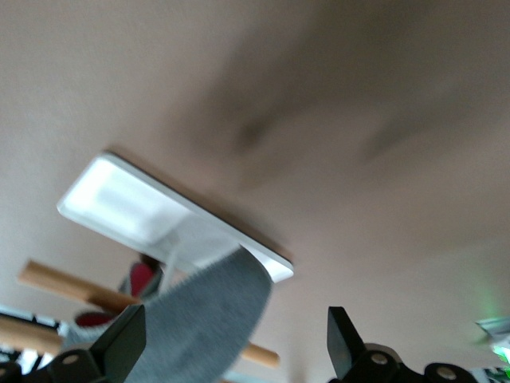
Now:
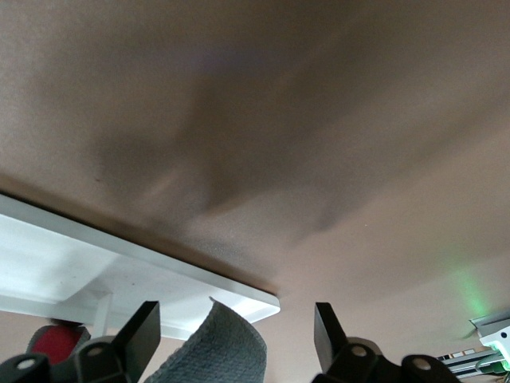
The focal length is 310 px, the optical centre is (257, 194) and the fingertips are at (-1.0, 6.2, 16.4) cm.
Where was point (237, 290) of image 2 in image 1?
[261, 250]
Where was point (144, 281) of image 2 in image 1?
[201, 234]
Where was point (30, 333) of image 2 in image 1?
[128, 266]
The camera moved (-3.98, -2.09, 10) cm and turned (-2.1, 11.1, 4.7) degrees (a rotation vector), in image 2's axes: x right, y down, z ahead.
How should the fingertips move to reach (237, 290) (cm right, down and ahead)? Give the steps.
Same point in image 1: (261, 250)
Lens distortion: small
Corrected for the turn = (261, 250) rotated by (2.1, -11.1, -4.7) degrees = (205, 241)
Disparity in y = 241 - 290 = -49 px
Pixels from centre = 241 - 194 = 47 px
Depth = (focal length * move down - pixels from centre * move ahead) / disparity = (310 * (-2.09) - 47 * 10) / (-49) = (-647.9 - 470) / (-49) = -1117.9 / (-49) = 22.8 cm
Right of the camera = (x - centre x) * depth / focal length = (237 - 257) * 22.8 / 310 = -1.5 cm
Down from the camera = (y - centre y) * depth / focal length = (290 - 194) * 22.8 / 310 = 7.1 cm
From the fingertips = (right, down, depth) - fingertips = (-1.5, 7.1, 22.8) - (-1.0, 6.2, 16.4) = (-0.5, 0.9, 6.4) cm
Is that point where the fingertips would close? no
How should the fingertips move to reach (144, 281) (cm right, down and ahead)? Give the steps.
Same point in image 1: (201, 234)
Lens distortion: small
Corrected for the turn = (201, 234) rotated by (2.1, -11.1, -4.7) degrees = (140, 232)
Disparity in y = 232 - 281 = -49 px
Pixels from centre = 232 - 194 = 38 px
Depth = (focal length * move down - pixels from centre * move ahead) / disparity = (310 * (-2.09) - 38 * 10) / (-49) = (-647.9 - 380) / (-49) = -1027.9 / (-49) = 21.0 cm
Right of the camera = (x - centre x) * depth / focal length = (144 - 257) * 21.0 / 310 = -7.7 cm
Down from the camera = (y - centre y) * depth / focal length = (281 - 194) * 21.0 / 310 = 5.9 cm
From the fingertips = (right, down, depth) - fingertips = (-7.7, 5.9, 21.0) - (-1.0, 6.2, 16.4) = (-6.7, -0.3, 4.6) cm
Is that point where the fingertips would close? no
